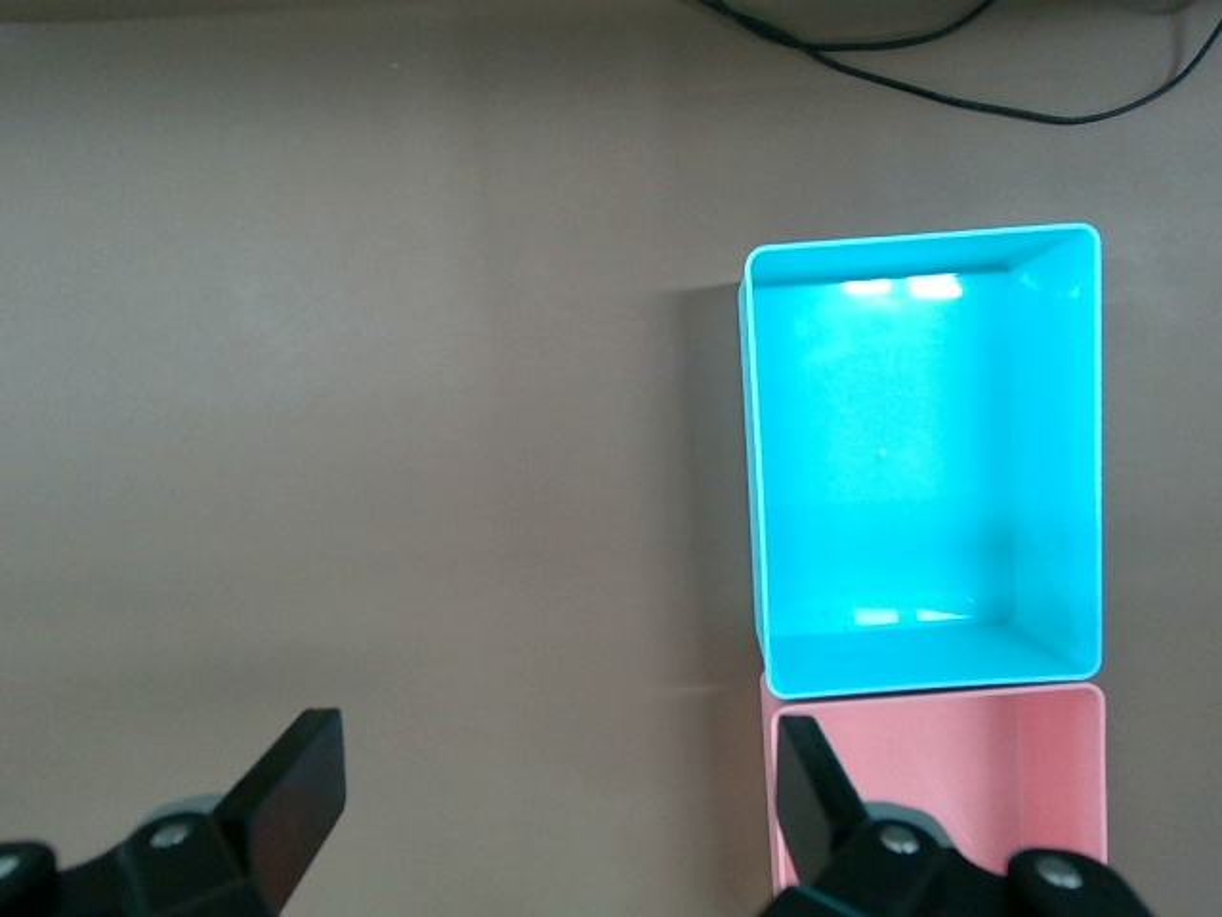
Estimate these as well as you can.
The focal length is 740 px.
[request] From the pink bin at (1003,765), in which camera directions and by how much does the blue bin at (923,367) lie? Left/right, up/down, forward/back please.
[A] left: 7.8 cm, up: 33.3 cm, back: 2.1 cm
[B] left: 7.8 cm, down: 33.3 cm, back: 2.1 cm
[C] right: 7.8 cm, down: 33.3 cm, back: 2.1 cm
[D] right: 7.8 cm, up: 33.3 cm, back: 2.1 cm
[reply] A
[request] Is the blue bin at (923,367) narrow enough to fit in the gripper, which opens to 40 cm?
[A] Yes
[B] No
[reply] A
